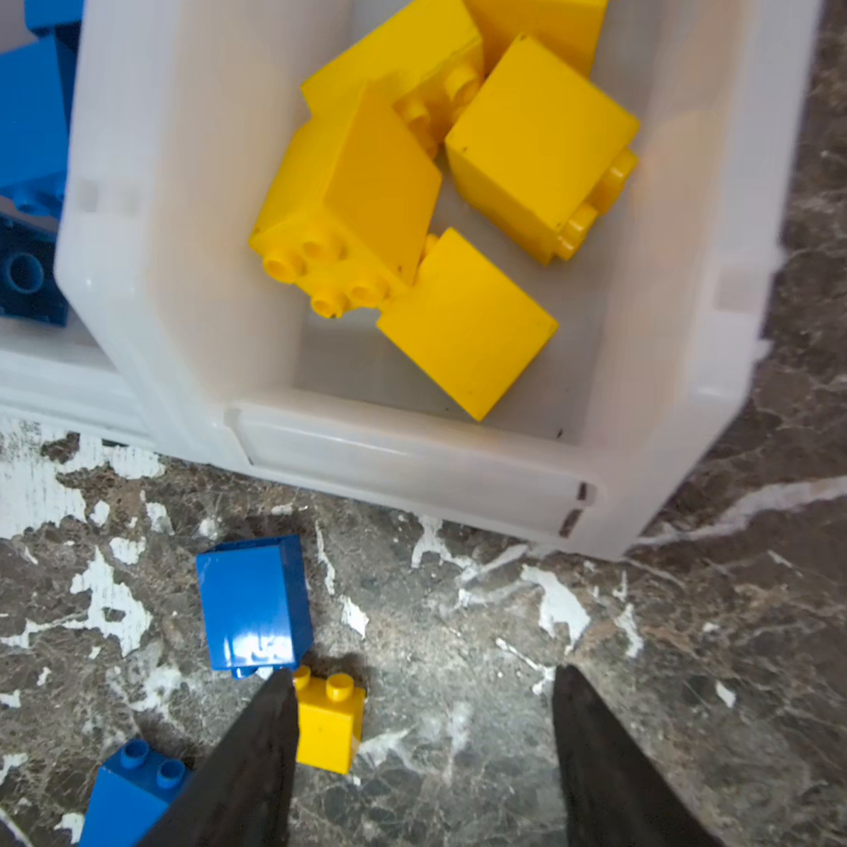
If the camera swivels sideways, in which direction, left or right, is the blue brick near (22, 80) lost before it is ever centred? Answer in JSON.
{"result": "right"}
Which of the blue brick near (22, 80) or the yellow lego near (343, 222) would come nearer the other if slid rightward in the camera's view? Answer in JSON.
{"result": "the blue brick"}
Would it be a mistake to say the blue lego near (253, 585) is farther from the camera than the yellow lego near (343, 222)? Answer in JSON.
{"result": "no"}
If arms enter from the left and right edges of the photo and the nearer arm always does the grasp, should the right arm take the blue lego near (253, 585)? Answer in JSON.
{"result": "no"}
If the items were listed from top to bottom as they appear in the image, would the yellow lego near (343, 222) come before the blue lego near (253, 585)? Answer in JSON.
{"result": "yes"}
